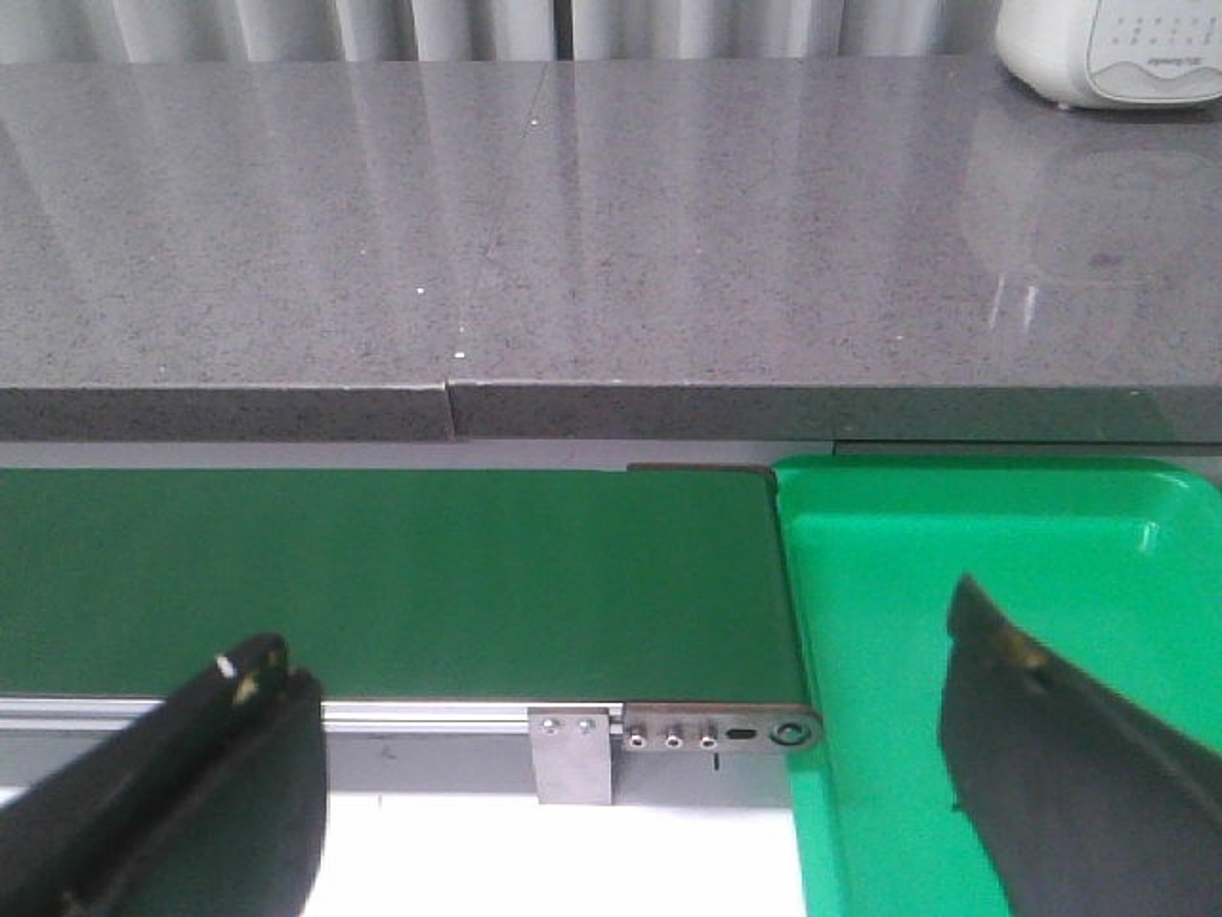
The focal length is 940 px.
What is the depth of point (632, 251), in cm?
65.2
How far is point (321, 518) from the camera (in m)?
0.472
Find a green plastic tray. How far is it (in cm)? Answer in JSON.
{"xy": [1096, 553], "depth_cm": 54.4}
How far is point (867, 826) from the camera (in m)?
0.413
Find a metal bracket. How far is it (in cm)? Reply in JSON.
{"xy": [569, 736], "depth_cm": 39.3}
